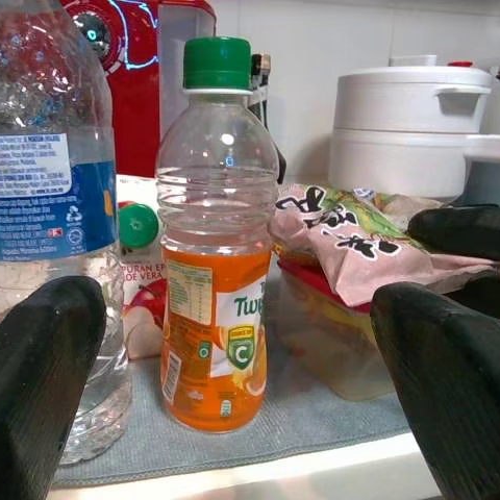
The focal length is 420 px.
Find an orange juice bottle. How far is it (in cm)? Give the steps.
Location: (218, 156)
Edges: (217, 38), (217, 431)
Apparent size = 431 - 38 = 393 px
Actual size ≈ 18.2 cm
Distance = focal length · actual size / apparent size = 420 · 18.2 / 393 = 19.5 cm
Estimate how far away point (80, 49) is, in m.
0.159
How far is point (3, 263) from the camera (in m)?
0.154
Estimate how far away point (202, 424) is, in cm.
21.1
